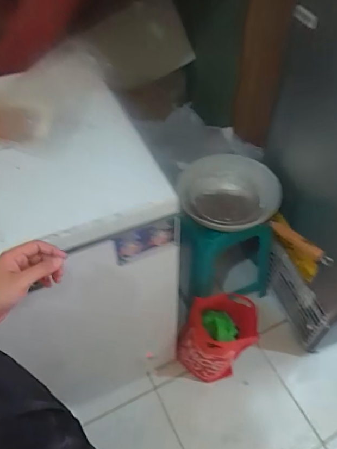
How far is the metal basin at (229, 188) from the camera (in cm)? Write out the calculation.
Edges: (176, 192), (282, 192)
Actual size ≈ 33.6 cm
Size in the image = 282 − 176 = 106 px
Focal length ≈ 370 px
Distance = focal length × actual size / size in the image = 370 × 33.6 / 106 = 117.3 cm
